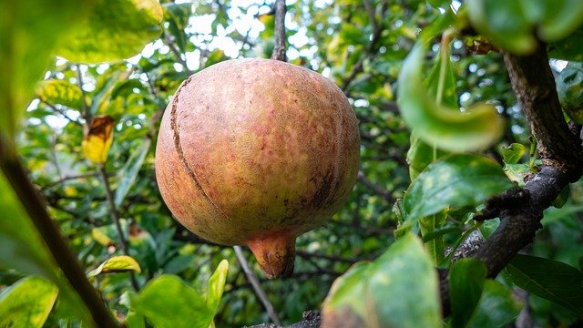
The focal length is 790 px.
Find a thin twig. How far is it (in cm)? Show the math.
Pixel: (116, 219)
Edge pixels: (100, 164), (137, 290)
Apparent span = sqrt((137 - 100)^2 + (290 - 164)^2) = 131 px
Actual span ≈ 9.4 cm
Distance from the camera = focal length * actual span / apparent span = 790 * 9.4 / 131 = 56.7 cm
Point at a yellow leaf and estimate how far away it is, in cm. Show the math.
Pixel: (98, 138)
Edge pixels: (92, 161), (105, 115)
Apparent span = sqrt((105 - 92)^2 + (161 - 115)^2) = 48 px
Actual span ≈ 3.3 cm
Distance from the camera = focal length * actual span / apparent span = 790 * 3.3 / 48 = 54.3 cm
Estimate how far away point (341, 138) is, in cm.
40.0
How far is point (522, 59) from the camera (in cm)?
32.2
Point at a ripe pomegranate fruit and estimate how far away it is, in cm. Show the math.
Pixel: (256, 155)
Edge pixels: (163, 197), (352, 115)
Apparent span = sqrt((352 - 163)^2 + (197 - 115)^2) = 206 px
Actual span ≈ 10.2 cm
Distance from the camera = focal length * actual span / apparent span = 790 * 10.2 / 206 = 39.1 cm
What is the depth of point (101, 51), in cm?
35.7
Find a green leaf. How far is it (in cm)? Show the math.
Pixel: (454, 185)
Edge pixels: (404, 202), (501, 169)
Apparent span = sqrt((501 - 404)^2 + (202 - 169)^2) = 102 px
Actual span ≈ 4.2 cm
Distance from the camera = focal length * actual span / apparent span = 790 * 4.2 / 102 = 32.5 cm
